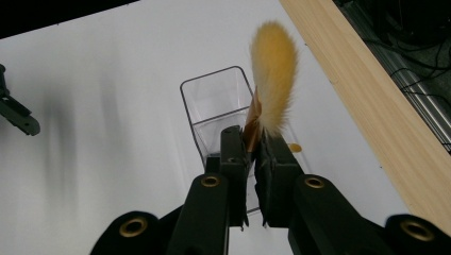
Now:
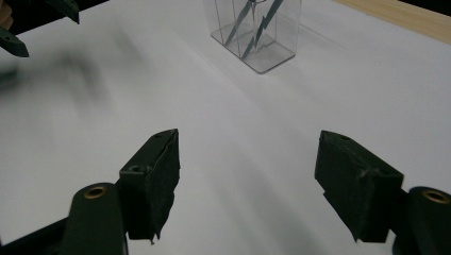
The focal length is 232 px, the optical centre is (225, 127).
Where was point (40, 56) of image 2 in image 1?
[25, 79]
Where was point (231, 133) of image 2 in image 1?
out of view
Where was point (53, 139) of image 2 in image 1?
[14, 219]
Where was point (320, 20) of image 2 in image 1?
[323, 158]
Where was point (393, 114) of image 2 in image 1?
out of view
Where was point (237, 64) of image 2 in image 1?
hidden
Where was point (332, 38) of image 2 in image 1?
hidden
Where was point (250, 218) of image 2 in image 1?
out of view
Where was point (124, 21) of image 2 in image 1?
[120, 54]
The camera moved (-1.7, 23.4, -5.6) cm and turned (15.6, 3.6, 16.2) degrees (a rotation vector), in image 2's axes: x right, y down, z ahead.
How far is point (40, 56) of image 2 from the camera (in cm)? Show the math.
In image 1: (25, 79)
Lens distortion: small
With the camera's turn undone = (25, 79) rotated by (-15.6, -3.6, -16.2) degrees = (-2, 205)
Disparity in y = 205 - 56 = 149 px
Pixels from centre = 205 - 127 = 78 px
Depth = (focal length × move down - pixels from centre × move ahead) / disparity = (232 × 23.4 - 78 × (-5.6)) / 149 = (5428.8 - (-436.8)) / 149 = 5865.6 / 149 = 39.4 cm
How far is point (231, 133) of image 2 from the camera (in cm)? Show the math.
In image 1: out of view, so can't triangulate
Depth by eye ≈ 23.4 cm
